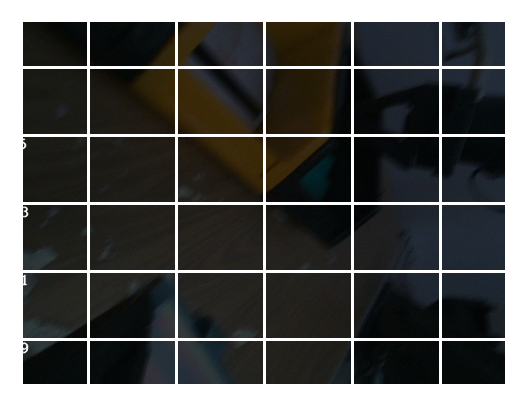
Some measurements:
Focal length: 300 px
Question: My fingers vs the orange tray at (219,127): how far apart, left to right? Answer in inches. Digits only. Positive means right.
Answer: -1.1

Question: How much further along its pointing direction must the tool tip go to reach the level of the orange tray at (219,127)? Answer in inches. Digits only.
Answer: 4.6

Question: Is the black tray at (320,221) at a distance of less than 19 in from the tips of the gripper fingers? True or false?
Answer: True

